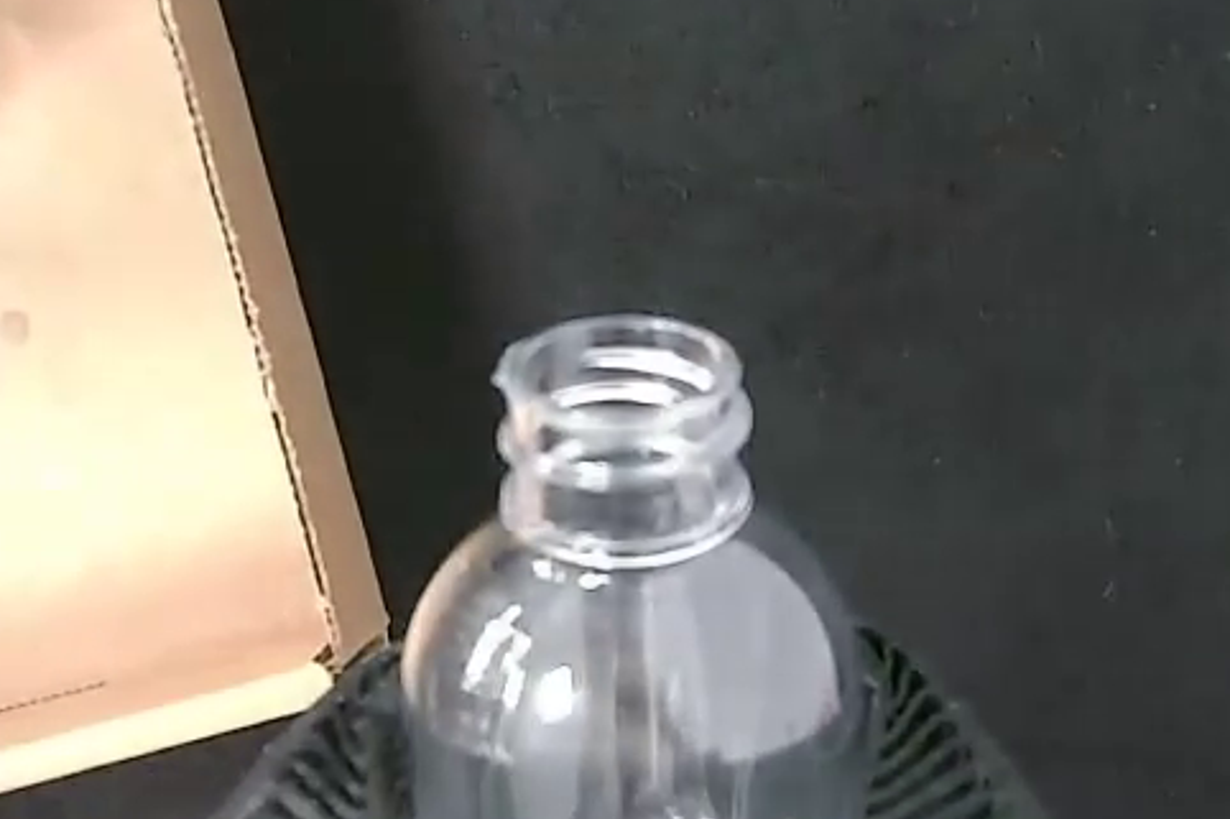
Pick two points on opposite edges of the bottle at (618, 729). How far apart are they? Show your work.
Real size ~ 4.5 cm
Opposite edges: (414, 729), (863, 729)
Size in pixels = 863 - 414 = 449 px
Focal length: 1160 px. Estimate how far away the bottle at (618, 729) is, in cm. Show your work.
Depth = focal length * real size / size in pixels = 1160 * 4.5 / 449 = 11.6 cm
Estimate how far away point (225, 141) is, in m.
0.194
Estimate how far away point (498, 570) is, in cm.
11.5
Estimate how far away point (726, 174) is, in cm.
22.3
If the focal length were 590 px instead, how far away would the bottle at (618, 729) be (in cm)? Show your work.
Depth = focal length * real size / size in pixels = 590 * 4.5 / 449 = 5.9 cm
